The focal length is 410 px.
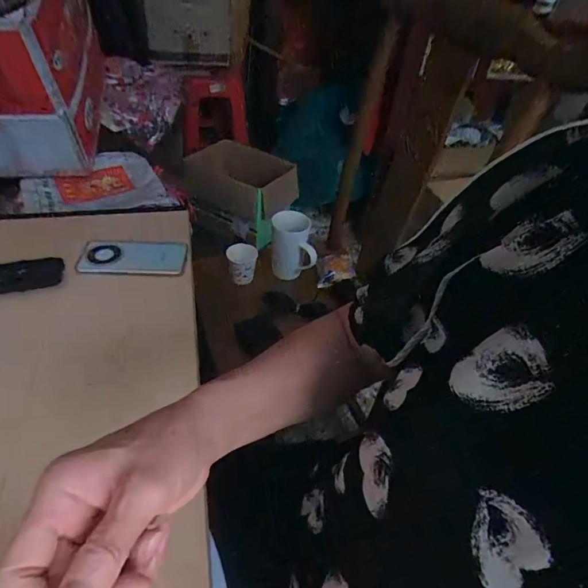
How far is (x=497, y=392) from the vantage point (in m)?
0.214

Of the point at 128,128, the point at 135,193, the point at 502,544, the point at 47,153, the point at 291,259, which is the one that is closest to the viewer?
the point at 502,544

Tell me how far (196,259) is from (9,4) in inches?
22.42

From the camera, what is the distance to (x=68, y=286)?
2.041 ft

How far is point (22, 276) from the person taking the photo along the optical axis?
1.981 feet

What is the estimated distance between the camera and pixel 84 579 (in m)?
0.198

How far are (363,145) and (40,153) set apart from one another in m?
0.804

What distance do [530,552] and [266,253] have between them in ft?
2.696

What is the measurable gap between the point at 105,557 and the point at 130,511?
2.2 cm

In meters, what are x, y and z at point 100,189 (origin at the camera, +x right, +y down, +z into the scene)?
(-0.523, -0.283, 1.109)

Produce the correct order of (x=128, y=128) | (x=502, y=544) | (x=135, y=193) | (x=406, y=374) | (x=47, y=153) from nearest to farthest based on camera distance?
1. (x=502, y=544)
2. (x=406, y=374)
3. (x=47, y=153)
4. (x=135, y=193)
5. (x=128, y=128)

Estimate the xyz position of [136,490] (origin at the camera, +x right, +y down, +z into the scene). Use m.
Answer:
(-0.083, 0.103, 0.216)

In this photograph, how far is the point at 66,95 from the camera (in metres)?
1.153

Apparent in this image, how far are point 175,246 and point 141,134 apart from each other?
869 millimetres

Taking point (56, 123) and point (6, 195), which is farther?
point (6, 195)

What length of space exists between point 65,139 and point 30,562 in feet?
3.453

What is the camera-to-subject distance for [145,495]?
0.217m

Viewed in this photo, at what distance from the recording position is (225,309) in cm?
91.4

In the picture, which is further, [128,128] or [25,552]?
[128,128]

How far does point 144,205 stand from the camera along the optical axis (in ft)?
3.560

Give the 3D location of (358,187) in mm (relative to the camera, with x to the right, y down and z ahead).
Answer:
(160, -266, 1023)

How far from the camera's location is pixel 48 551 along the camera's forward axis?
0.682ft

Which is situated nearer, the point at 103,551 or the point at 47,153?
the point at 103,551
